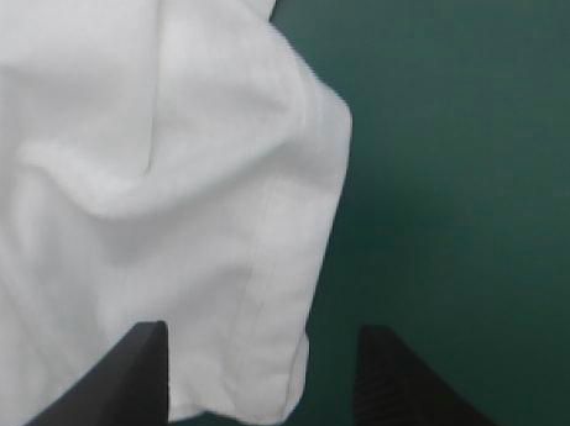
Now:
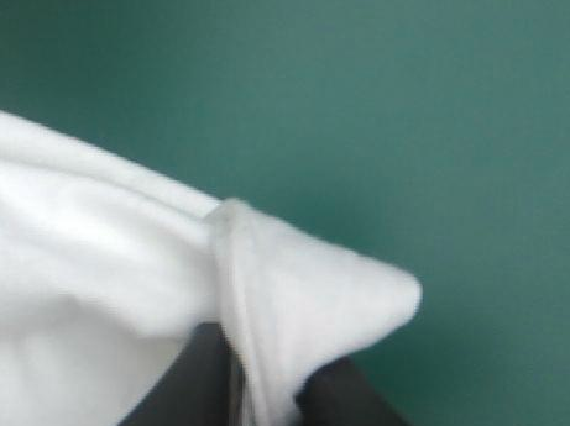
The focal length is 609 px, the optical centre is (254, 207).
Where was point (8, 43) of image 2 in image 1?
out of view
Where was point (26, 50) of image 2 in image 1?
out of view
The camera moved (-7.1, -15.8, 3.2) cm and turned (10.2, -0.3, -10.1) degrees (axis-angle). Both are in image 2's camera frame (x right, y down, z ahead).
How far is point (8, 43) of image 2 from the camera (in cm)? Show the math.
In image 1: out of view, so can't triangulate
Depth: about 17.8 cm
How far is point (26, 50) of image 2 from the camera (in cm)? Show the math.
In image 1: out of view, so can't triangulate
Depth: about 17.7 cm
